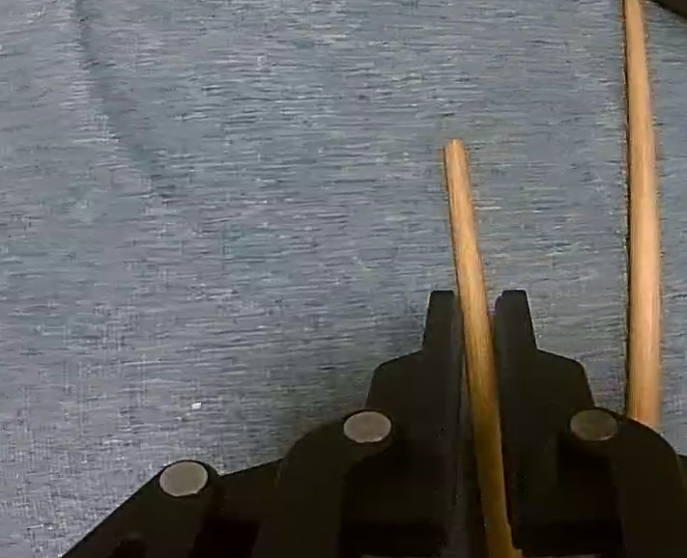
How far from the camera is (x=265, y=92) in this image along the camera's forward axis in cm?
13.8

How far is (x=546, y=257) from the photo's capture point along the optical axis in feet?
0.424

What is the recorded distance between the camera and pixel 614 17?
0.137 meters

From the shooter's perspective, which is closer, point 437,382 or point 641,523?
point 641,523

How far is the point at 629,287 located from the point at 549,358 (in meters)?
0.048

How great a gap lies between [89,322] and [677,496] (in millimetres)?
122

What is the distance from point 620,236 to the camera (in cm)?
12.9

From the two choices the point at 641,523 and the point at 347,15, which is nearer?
the point at 641,523

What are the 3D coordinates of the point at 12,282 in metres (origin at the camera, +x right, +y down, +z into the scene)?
(-0.084, 0.005, 0.134)

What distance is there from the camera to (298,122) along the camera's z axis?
13.6cm

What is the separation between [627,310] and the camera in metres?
0.127

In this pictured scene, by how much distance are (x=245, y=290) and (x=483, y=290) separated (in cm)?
5.2

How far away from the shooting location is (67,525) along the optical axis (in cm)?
12.5

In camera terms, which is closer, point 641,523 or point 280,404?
point 641,523

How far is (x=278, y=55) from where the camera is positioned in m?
0.139

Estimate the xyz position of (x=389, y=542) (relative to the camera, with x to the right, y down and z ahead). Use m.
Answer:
(0.004, 0.033, 0.069)

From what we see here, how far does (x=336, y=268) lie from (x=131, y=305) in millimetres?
49

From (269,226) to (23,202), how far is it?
0.066 m

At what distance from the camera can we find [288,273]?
0.430 feet

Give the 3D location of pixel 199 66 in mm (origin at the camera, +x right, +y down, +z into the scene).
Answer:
(-38, -51, 139)

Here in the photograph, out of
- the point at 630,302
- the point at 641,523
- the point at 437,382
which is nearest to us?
the point at 641,523

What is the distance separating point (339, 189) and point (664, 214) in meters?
0.079

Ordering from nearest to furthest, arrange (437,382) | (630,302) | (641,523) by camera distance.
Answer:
1. (641,523)
2. (437,382)
3. (630,302)
